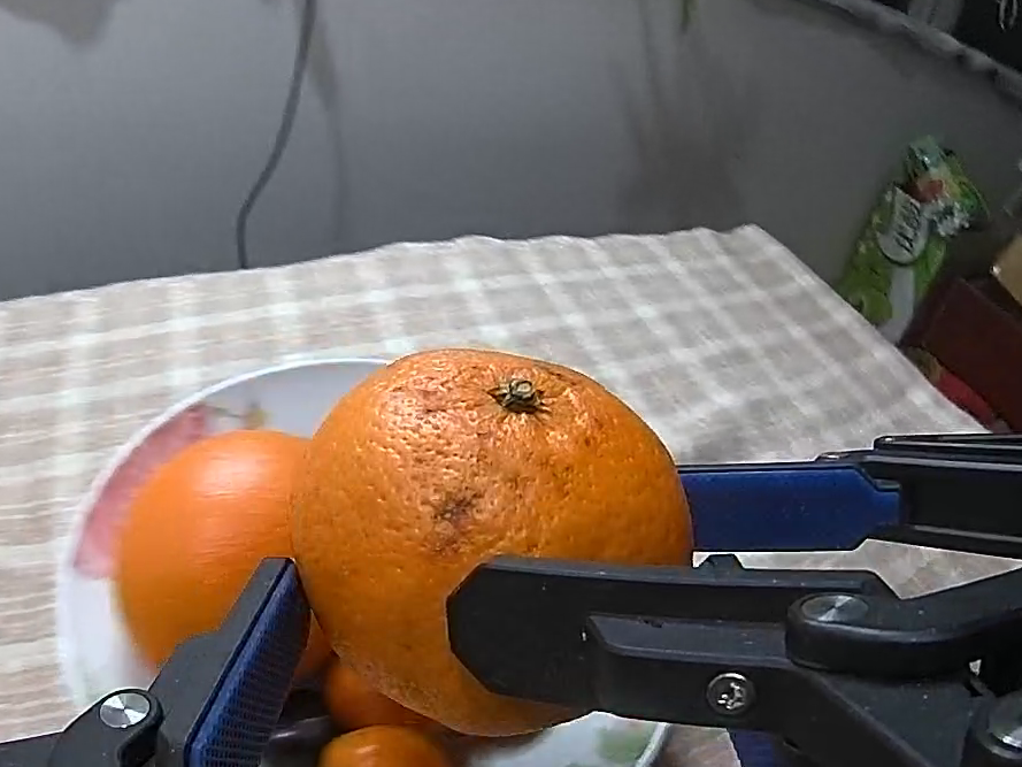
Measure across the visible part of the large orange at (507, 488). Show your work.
Physical span: about 6.0 cm
Opposite edges: (359, 674), (593, 382)
Span in the image = sqrt((593 - 359)^2 + (674 - 382)^2) = 374 px
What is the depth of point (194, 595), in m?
0.142
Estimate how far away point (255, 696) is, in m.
0.087
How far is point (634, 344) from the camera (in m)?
0.356
